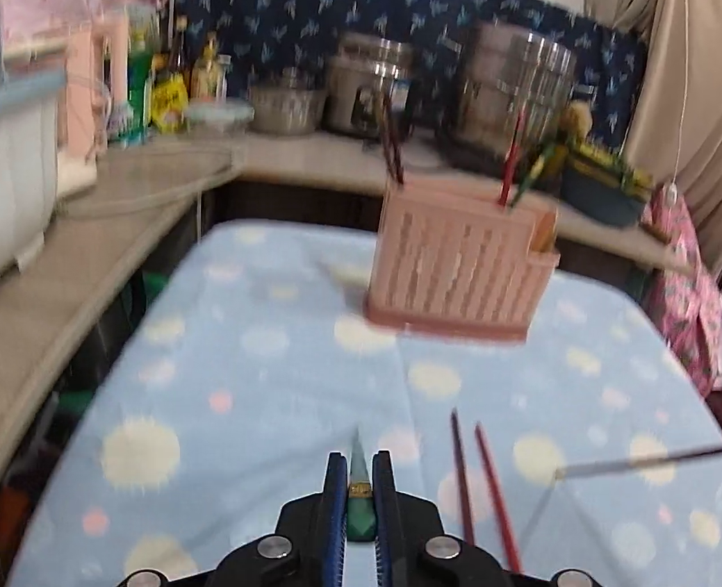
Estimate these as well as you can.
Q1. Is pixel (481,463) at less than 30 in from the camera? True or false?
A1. True.

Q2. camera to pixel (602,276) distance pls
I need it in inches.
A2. The depth is 37.7 in.

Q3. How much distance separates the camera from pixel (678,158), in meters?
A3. 1.067 m.

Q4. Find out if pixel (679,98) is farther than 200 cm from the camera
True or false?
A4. False.

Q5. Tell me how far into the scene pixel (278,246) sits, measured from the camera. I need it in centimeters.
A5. It's 55.7 cm away.

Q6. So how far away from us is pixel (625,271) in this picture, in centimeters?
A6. Roughly 94.3 cm from the viewpoint.

